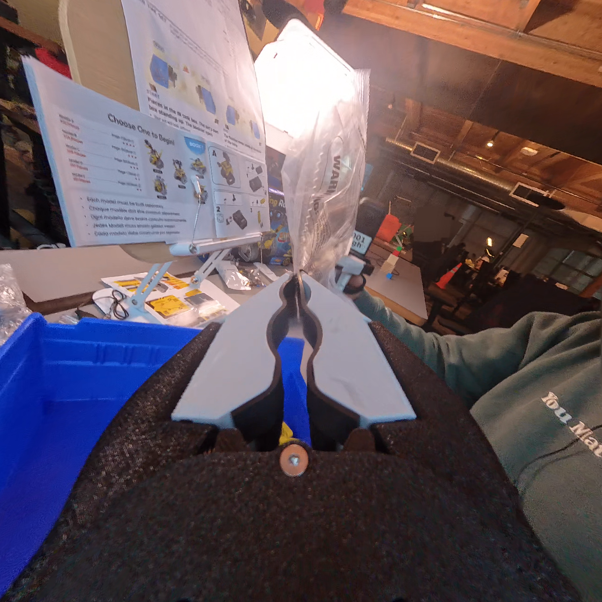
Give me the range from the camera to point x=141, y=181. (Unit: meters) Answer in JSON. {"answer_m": 0.257}
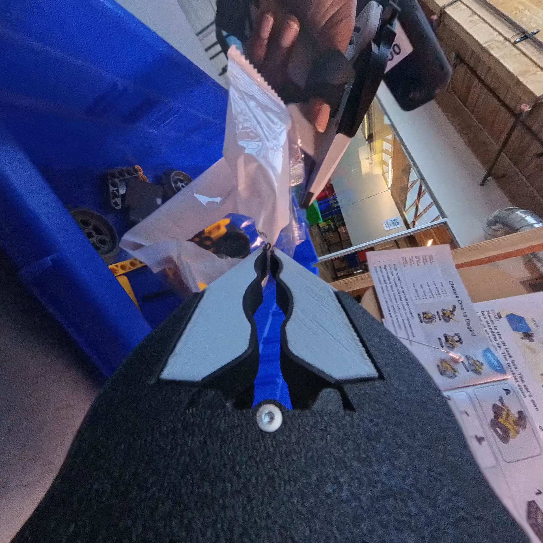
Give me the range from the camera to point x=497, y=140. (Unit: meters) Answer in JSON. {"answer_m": 3.603}
